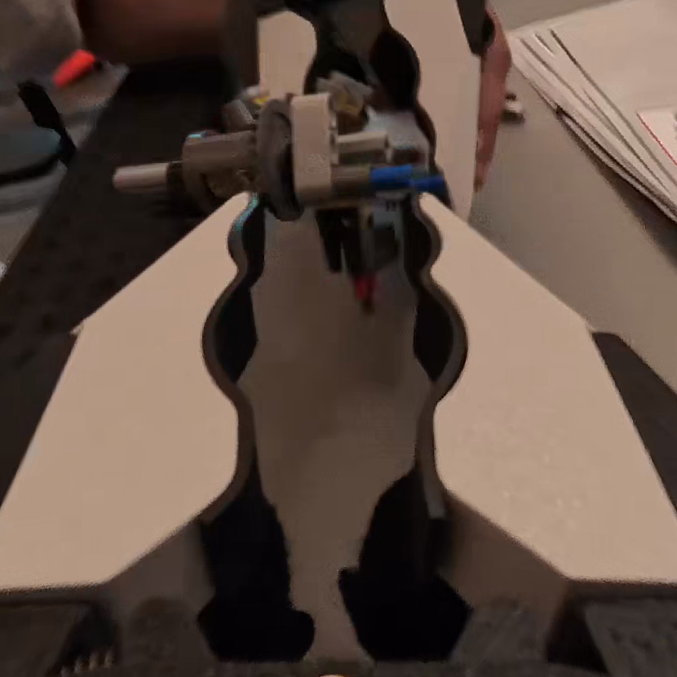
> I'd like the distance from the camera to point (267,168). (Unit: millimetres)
145 mm
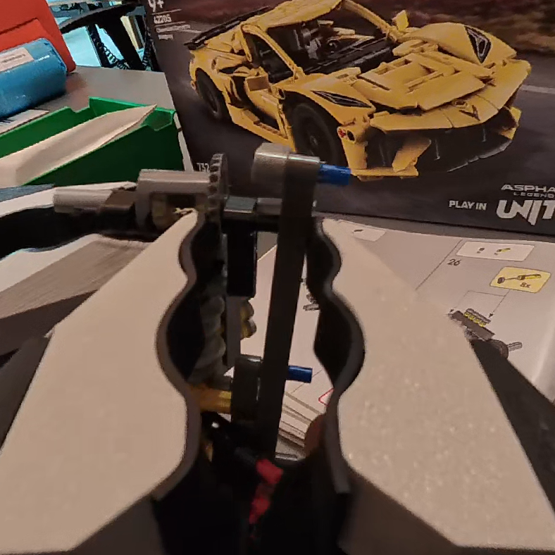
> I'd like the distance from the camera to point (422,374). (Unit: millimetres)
87 mm
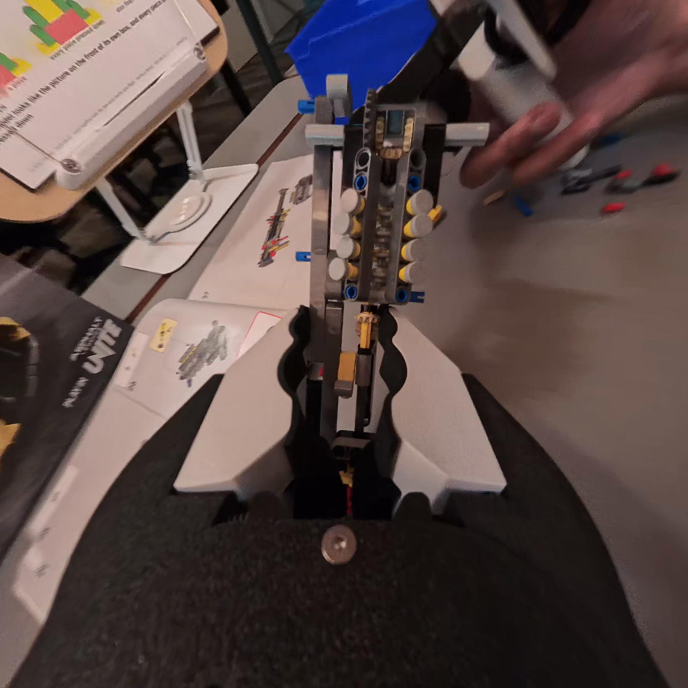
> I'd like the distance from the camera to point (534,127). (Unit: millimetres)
162 mm
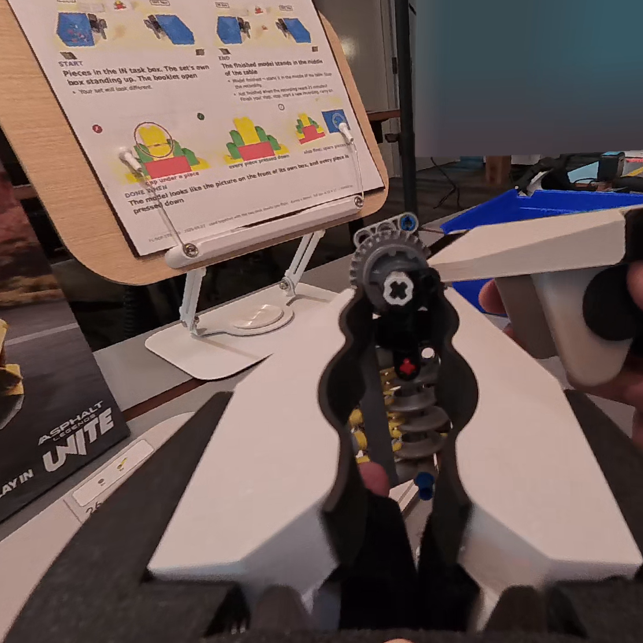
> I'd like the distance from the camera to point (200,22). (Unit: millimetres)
473 mm
